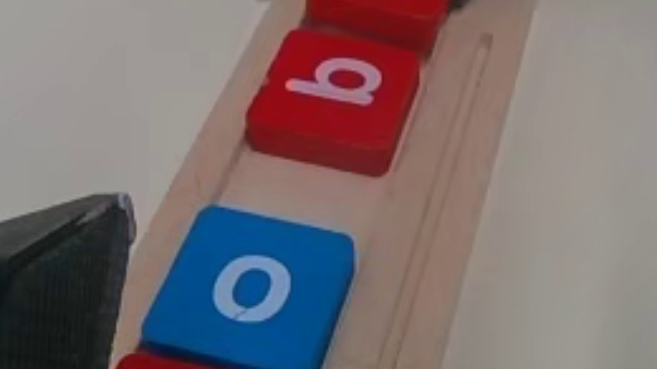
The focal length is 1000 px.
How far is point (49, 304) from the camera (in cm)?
8.2
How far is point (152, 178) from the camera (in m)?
0.210
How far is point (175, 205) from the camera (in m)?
0.201
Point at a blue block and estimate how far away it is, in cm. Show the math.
Location: (253, 294)
Endpoints: (170, 269), (337, 320)
Size in the image = √((337 - 170)² + (320 - 269)²) = 175 px
Real size ≈ 3.2 cm
Depth = focal length · real size / size in the image = 1000 · 3.2 / 175 = 18.3 cm
